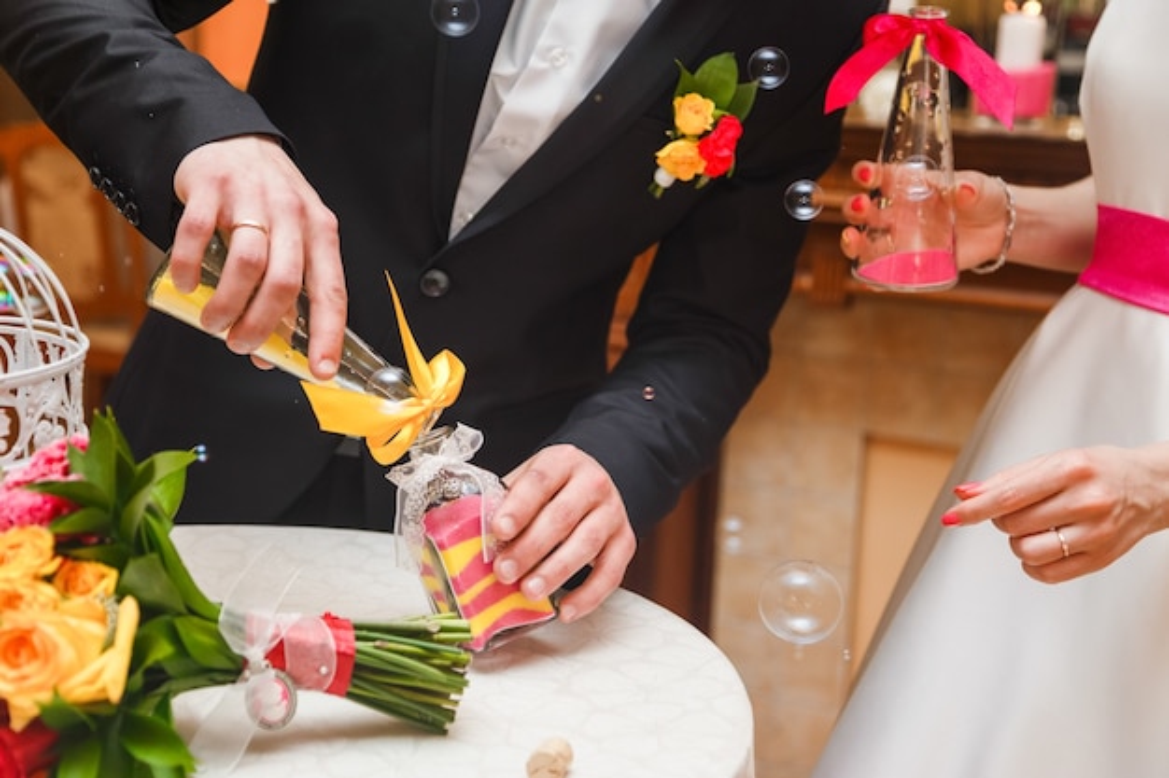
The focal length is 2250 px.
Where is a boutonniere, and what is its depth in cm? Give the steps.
Location: (704, 124)
Edges: (660, 196), (732, 55)
Apparent size = sqrt((732 - 660)^2 + (196 - 55)^2) = 158 px
Physical size: about 11.5 cm
Depth = focal length * physical size / apparent size = 2250 * 11.5 / 158 = 163.8 cm
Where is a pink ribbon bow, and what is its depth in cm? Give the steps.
Location: (942, 51)
Edges: (850, 56), (1013, 81)
Apparent size = sqrt((1013 - 850)^2 + (81 - 56)^2) = 165 px
Physical size: about 11.6 cm
Depth = focal length * physical size / apparent size = 2250 * 11.6 / 165 = 158.2 cm
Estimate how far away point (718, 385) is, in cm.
168.7
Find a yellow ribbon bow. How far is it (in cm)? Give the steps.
Location: (391, 413)
Edges: (327, 431), (460, 361)
Apparent size = sqrt((460 - 327)^2 + (431 - 361)^2) = 150 px
Physical size: about 9.6 cm
Depth = focal length * physical size / apparent size = 2250 * 9.6 / 150 = 144.0 cm
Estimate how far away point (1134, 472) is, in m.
1.484
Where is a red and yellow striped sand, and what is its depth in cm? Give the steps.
Location: (473, 575)
Edges: (430, 510), (508, 631)
Apparent size = sqrt((508 - 430)^2 + (631 - 510)^2) = 144 px
Physical size: about 9.4 cm
Depth = focal length * physical size / apparent size = 2250 * 9.4 / 144 = 146.9 cm
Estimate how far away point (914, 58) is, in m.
1.613
